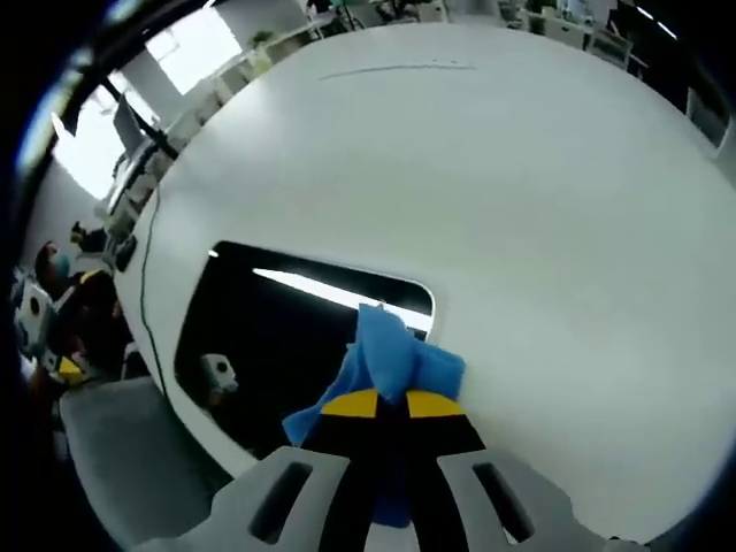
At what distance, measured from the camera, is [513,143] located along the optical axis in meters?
0.176

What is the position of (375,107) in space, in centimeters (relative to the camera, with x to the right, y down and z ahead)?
(-0.6, -21.3, 24.1)

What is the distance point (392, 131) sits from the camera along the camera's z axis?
0.213 metres

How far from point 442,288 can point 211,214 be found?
28.7 centimetres

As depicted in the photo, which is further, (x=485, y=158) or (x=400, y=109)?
(x=400, y=109)

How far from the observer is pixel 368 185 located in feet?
0.627

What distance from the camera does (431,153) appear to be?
0.190m

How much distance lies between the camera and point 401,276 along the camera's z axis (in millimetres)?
155

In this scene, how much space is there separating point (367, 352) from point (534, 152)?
220 mm

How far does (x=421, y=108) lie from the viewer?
0.725 feet

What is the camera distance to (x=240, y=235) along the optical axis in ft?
0.693

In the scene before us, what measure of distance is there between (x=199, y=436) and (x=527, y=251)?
31.9 cm

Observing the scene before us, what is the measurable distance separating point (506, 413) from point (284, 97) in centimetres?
55.7

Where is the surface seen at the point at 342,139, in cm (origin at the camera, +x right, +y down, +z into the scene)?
(-4.1, -15.2, 22.7)

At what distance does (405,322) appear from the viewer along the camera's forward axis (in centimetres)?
14.1

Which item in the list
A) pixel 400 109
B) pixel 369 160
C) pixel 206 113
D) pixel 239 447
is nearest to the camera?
pixel 239 447

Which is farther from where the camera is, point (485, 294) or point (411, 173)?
point (411, 173)

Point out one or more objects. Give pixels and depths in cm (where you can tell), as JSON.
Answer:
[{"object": "dark rectangular mirror", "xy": [271, 334]}, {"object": "blue cleaning cloth", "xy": [392, 363], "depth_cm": 10.6}]
